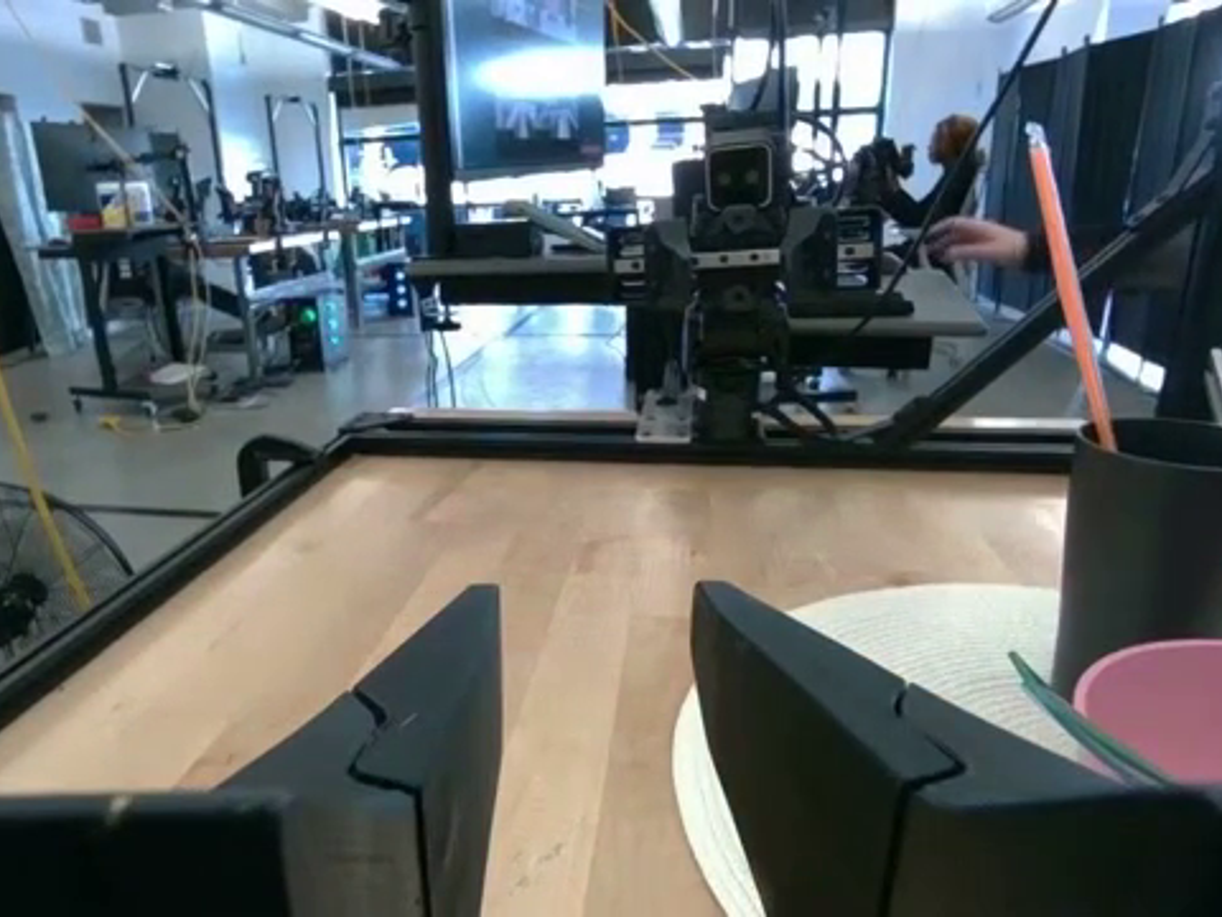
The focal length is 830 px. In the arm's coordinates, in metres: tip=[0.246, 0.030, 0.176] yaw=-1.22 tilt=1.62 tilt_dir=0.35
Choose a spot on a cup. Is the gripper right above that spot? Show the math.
Cup: at (1182, 497)
Going straight down, the gripper lands: below the picture
Offset right in the picture ≈ 0.249 m
Offset up in the picture ≈ 0.207 m
Picture right, in the arm's axes = (cos(yaw), sin(yaw)) = (cos(-1.22), sin(-1.22)) = (0.344, -0.939)
Picture up, in the arm's axes = (-sin(yaw), cos(yaw)) = (0.939, 0.344)
Move = offset right × picture right + offset up × picture up = 0.249 × (0.344, -0.939) + 0.207 × (0.939, 0.344) = (0.280, -0.163) m
New position = tip + move = (0.246, 0.030) + (0.280, -0.163) = (0.526, -0.133) m
Distance to move = √(0.280² + (-0.163)²) = 0.324 m
Lined up (within 0.02 m)? 0.324 ≥ 0.02, so no
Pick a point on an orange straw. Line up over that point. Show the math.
Orange straw: at (1070, 289)
Going straight down, the gripper lands: below the picture
Offset right in the picture ≈ 0.240 m
Offset up in the picture ≈ 0.280 m
Picture right, in the arm's axes = (cos(yaw), sin(yaw)) = (cos(-1.22), sin(-1.22)) = (0.344, -0.939)
Picture up, in the arm's axes = (-sin(yaw), cos(yaw)) = (0.939, 0.344)
Move = offset right × picture right + offset up × picture up = 0.240 × (0.344, -0.939) + 0.280 × (0.939, 0.344) = (0.345, -0.129) m
New position = tip + move = (0.246, 0.030) + (0.345, -0.129) = (0.591, -0.099) m
Distance to move = √(0.345² + (-0.129)²) = 0.368 m
Already lined up (within 0.02 m)? 0.368 ≥ 0.02, so no
